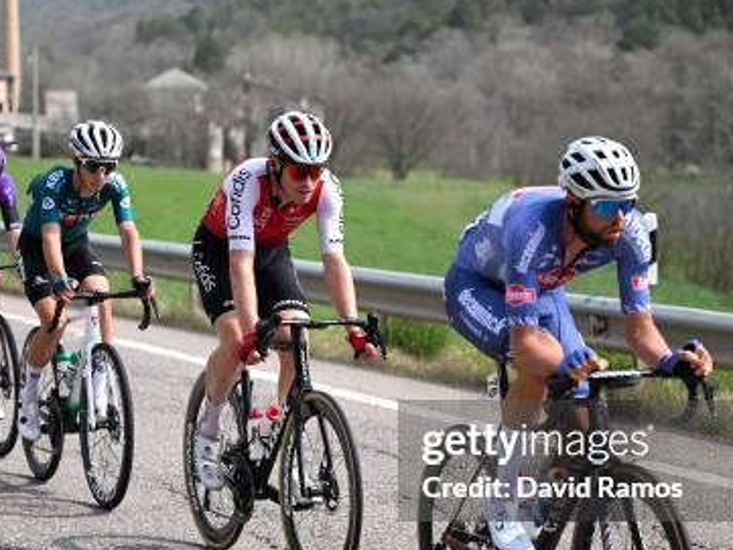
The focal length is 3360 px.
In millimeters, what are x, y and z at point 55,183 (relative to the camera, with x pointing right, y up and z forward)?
(-1540, 453, 16618)

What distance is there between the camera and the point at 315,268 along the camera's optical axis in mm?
26850

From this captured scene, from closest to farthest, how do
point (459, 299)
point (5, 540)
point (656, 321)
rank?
1. point (459, 299)
2. point (5, 540)
3. point (656, 321)

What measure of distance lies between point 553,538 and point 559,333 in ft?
3.85

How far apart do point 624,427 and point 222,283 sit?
19.1 ft

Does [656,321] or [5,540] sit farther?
[656,321]

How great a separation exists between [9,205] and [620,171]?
9.66m

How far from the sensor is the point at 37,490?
54.6ft

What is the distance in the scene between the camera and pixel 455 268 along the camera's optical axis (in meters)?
12.4

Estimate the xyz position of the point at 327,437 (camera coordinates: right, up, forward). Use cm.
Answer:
(-14, -61, 1259)

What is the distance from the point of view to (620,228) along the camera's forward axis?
1064cm

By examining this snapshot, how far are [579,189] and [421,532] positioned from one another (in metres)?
2.01

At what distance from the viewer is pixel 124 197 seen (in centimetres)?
1701

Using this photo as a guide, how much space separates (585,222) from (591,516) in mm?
1090

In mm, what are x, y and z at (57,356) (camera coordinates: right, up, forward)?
(-1557, -410, 16905)

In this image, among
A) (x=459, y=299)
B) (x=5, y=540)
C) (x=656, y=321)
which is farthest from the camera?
(x=656, y=321)

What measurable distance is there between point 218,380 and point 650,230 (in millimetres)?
3357

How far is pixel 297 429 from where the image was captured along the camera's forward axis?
507 inches

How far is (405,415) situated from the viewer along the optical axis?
66.1ft

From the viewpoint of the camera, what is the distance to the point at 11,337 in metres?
18.3

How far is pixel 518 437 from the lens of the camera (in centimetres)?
1108

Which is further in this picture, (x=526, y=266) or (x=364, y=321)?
(x=364, y=321)
